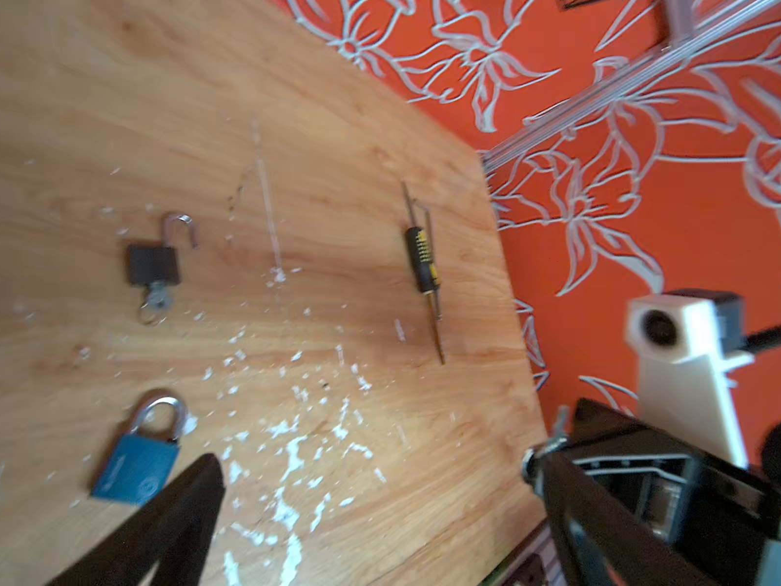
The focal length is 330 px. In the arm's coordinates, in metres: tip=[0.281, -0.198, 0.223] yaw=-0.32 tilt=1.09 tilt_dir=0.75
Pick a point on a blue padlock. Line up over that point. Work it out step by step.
Blue padlock: at (139, 467)
Spot straight below the gripper: (173, 456)
Gap right in the picture ≈ -0.022 m
Gap up in the picture ≈ -0.004 m
Picture right, in the arm's axes = (cos(yaw), sin(yaw)) = (cos(-0.32), sin(-0.32)) = (0.949, -0.315)
Picture up, in the arm's axes = (-sin(yaw), cos(yaw)) = (0.315, 0.949)
Move = gap right × picture right + gap up × picture up = -0.022 × (0.949, -0.315) + (-0.004) × (0.315, 0.949) = (-0.022, 0.003) m
New position = tip + move = (0.281, -0.198) + (-0.022, 0.003) = (0.259, -0.195) m
Length of the move = √((-0.022)² + 0.003²) = 0.022 m
Lined up before the move (within 0.02 m)? 0.022 ≥ 0.02, so no
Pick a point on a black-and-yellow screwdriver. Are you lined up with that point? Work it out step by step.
Black-and-yellow screwdriver: at (416, 237)
Spot straight below the gripper: (173, 456)
Gap right in the picture ≈ 0.249 m
Gap up in the picture ≈ 0.263 m
Picture right, in the arm's axes = (cos(yaw), sin(yaw)) = (cos(-0.32), sin(-0.32)) = (0.949, -0.315)
Picture up, in the arm's axes = (-sin(yaw), cos(yaw)) = (0.315, 0.949)
Move = gap right × picture right + gap up × picture up = 0.249 × (0.949, -0.315) + 0.263 × (0.315, 0.949) = (0.319, 0.171) m
New position = tip + move = (0.281, -0.198) + (0.319, 0.171) = (0.600, -0.027) m
Length of the move = √(0.319² + 0.171²) = 0.362 m
Lined up (within 0.02 m)? 0.362 ≥ 0.02, so no
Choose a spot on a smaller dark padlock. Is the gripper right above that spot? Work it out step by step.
Smaller dark padlock: at (152, 261)
Spot straight below the gripper: (173, 456)
Gap right in the picture ≈ -0.046 m
Gap up in the picture ≈ 0.126 m
Picture right, in the arm's axes = (cos(yaw), sin(yaw)) = (cos(-0.32), sin(-0.32)) = (0.949, -0.315)
Picture up, in the arm's axes = (-sin(yaw), cos(yaw)) = (0.315, 0.949)
Move = gap right × picture right + gap up × picture up = -0.046 × (0.949, -0.315) + 0.126 × (0.315, 0.949) = (-0.004, 0.134) m
New position = tip + move = (0.281, -0.198) + (-0.004, 0.134) = (0.277, -0.064) m
Length of the move = √((-0.004)² + 0.134²) = 0.134 m
Lined up (within 0.02 m)? 0.134 ≥ 0.02, so no
